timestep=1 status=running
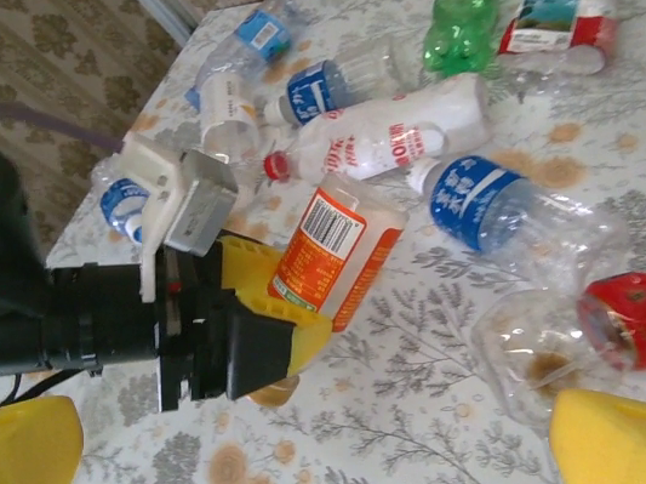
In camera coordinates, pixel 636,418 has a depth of 7.9 centimeters.
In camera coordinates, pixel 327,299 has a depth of 28.3 centimeters.
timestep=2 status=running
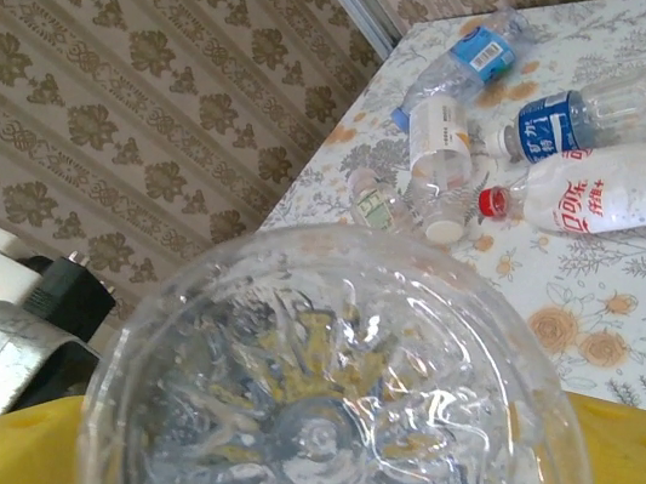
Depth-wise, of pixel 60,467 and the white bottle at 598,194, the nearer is pixel 60,467.
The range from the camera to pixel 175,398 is 6.5 centimeters.
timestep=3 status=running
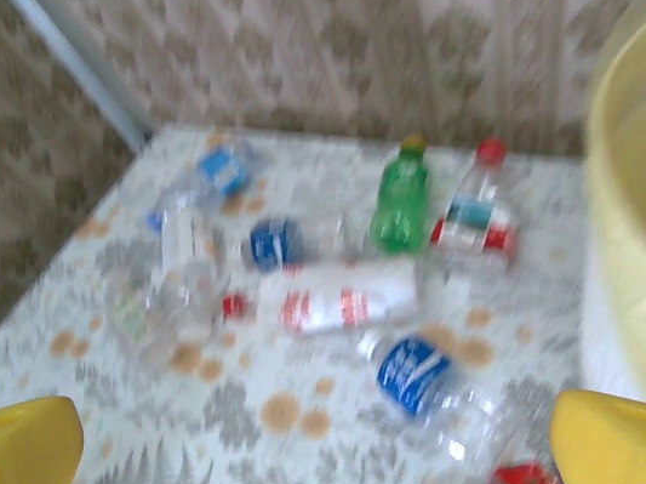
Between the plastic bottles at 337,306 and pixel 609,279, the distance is 33.2 centimeters.
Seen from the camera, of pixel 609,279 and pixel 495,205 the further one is pixel 495,205.
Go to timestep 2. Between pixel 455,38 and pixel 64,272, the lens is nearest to pixel 64,272.
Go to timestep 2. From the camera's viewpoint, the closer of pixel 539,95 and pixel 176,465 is pixel 176,465.
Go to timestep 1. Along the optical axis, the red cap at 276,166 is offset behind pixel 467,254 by 13.2 centimeters.
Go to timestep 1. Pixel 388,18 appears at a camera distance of 57.2 centimeters.
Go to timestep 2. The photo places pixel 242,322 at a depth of 6.8 centimeters.
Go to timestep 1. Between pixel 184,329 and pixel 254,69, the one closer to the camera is pixel 184,329.
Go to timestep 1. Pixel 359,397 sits 37.0 centimeters from the camera.
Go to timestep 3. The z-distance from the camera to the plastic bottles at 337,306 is 50.2 centimeters.
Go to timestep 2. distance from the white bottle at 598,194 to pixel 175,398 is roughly 40.6 centimeters
